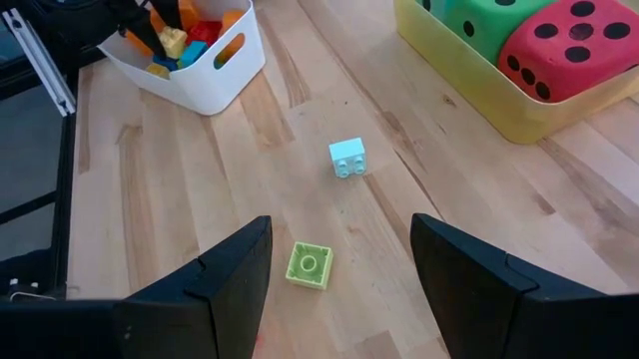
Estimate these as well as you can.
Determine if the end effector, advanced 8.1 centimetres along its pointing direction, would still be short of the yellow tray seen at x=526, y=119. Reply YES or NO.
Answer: YES.
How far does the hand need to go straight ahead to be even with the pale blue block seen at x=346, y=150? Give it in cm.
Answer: About 20.5 centimetres.
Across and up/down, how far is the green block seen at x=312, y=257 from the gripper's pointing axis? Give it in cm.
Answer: Left by 1.5 centimetres, down by 10.3 centimetres.
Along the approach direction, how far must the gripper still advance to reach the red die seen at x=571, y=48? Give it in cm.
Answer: About 18.2 centimetres.
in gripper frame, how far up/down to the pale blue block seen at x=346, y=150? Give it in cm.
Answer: Down by 2.9 centimetres.
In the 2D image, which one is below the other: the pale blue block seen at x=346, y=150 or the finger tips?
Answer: The finger tips.
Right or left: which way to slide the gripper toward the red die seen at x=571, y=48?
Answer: Right.
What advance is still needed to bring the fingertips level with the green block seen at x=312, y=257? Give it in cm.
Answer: About 13.6 centimetres.
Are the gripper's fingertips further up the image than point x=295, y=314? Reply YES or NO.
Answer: YES.
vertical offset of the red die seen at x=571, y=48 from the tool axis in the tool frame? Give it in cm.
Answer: Up by 6.2 centimetres.
